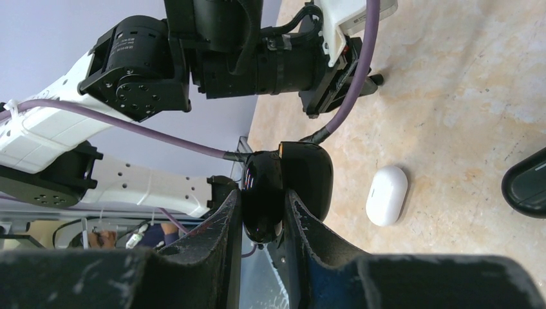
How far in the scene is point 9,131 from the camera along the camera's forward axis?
0.944 ft

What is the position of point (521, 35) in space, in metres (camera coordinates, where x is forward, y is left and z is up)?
(0.214, -0.193, 0.094)

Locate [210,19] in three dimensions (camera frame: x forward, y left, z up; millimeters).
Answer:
(195, 44, 97)

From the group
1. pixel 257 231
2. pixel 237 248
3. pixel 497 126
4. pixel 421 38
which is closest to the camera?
pixel 237 248

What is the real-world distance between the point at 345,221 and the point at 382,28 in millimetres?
257

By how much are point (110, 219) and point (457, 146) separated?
881 millimetres

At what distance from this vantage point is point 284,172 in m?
0.144

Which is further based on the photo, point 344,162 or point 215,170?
point 215,170

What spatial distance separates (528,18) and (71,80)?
0.386 metres

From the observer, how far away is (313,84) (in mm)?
267

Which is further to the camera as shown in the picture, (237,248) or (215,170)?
(215,170)

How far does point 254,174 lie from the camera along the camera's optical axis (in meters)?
0.134

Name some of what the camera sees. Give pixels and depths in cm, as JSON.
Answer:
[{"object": "glossy black charging case", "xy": [263, 215], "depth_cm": 13.4}]

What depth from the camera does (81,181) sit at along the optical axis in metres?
0.378

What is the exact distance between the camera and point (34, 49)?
603 mm

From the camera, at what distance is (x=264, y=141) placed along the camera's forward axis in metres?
0.680

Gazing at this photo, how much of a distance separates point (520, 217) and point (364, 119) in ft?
0.654

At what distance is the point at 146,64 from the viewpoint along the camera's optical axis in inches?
8.64
